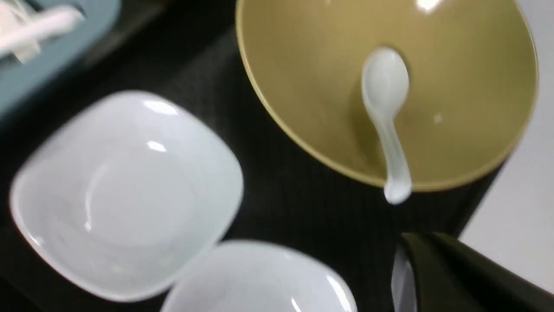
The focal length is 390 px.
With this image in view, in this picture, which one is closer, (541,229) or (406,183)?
(406,183)

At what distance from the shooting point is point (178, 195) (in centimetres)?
27.6

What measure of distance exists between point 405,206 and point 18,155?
287 millimetres

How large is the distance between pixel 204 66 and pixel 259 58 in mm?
74

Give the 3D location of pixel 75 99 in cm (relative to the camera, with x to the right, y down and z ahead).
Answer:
(-14.7, -4.4, 28.4)

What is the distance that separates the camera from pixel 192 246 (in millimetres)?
256

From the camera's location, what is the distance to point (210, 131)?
0.900ft

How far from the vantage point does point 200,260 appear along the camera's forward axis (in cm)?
25.0

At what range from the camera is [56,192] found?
251 mm

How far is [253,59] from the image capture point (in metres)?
0.250

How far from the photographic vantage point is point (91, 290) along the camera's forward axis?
23.0 centimetres

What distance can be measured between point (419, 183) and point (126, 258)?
7.62 inches

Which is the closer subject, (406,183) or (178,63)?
(406,183)

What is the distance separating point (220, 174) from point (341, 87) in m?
0.131

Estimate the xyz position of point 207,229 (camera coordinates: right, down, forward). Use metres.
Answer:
(-0.047, 0.046, 0.260)

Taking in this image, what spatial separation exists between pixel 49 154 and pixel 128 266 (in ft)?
0.287

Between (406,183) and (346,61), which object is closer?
(406,183)

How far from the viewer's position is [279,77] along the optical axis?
27.9cm

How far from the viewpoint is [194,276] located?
0.826 ft

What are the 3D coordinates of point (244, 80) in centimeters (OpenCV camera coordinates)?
(-2.8, -6.5, 31.9)

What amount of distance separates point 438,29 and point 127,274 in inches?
12.05
